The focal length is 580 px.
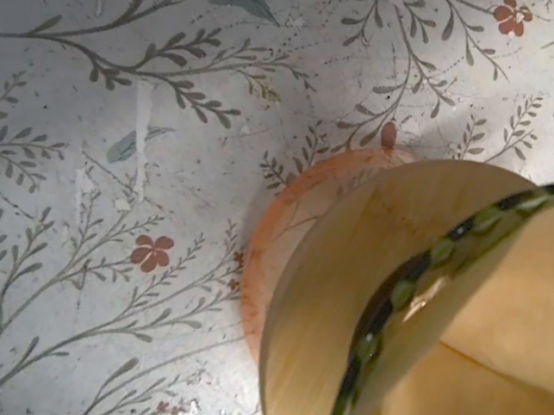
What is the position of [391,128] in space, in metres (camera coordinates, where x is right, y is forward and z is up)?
(0.050, 0.244, 0.032)

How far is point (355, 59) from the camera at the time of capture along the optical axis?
0.240 metres

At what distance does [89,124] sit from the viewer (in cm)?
23.1

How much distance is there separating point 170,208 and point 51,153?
0.044 meters

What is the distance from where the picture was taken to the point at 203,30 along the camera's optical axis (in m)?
0.232

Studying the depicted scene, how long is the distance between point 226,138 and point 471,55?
112mm

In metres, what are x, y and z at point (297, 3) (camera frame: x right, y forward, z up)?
(0.010, 0.235, 0.078)

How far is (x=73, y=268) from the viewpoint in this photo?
0.773 ft

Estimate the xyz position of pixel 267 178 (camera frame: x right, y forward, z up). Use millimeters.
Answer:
(-2, 241, 12)

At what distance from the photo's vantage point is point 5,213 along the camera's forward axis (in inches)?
9.10

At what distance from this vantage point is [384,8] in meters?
0.239

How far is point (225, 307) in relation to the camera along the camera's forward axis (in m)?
0.244

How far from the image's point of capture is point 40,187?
23.1 cm

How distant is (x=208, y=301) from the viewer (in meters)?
0.243

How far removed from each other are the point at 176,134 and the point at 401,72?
0.094m
